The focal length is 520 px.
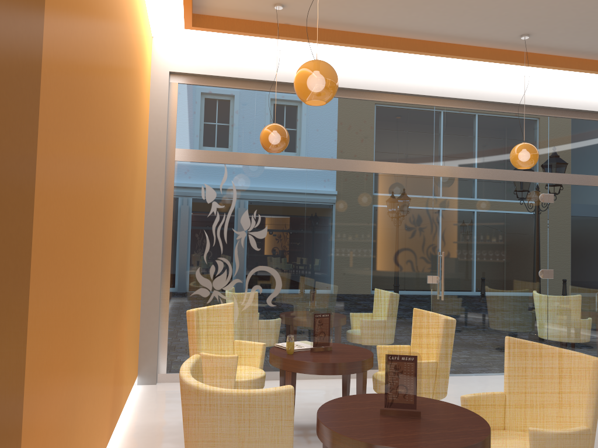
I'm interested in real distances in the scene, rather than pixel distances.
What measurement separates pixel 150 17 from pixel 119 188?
2.46 meters

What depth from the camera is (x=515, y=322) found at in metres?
6.68

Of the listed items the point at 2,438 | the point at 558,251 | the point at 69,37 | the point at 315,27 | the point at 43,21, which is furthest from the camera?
the point at 558,251

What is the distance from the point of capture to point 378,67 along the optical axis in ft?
20.9

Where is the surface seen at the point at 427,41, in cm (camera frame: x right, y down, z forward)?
(149, -212, 602)

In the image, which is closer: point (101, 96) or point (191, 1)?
point (101, 96)

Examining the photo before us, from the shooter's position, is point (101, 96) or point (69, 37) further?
point (101, 96)

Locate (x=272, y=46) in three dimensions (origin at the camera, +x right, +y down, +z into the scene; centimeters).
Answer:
(-31, -206, 601)

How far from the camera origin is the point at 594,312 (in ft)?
22.7

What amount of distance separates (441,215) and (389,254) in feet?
2.79

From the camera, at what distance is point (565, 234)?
22.6ft

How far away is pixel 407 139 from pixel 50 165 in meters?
5.14

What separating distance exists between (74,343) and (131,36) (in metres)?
2.64

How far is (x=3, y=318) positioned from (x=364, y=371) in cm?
301

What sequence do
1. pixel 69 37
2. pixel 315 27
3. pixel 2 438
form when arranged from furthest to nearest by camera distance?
pixel 315 27
pixel 69 37
pixel 2 438

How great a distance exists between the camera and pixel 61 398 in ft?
7.51

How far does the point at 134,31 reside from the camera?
4246 mm

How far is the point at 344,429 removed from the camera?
2.48 metres

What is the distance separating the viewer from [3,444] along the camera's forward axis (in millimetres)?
1580

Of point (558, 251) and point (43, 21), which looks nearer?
point (43, 21)

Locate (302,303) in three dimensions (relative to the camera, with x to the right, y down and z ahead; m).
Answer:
(0.04, 0.94, 6.13)

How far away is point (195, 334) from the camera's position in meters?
4.17

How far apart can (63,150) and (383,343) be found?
494cm
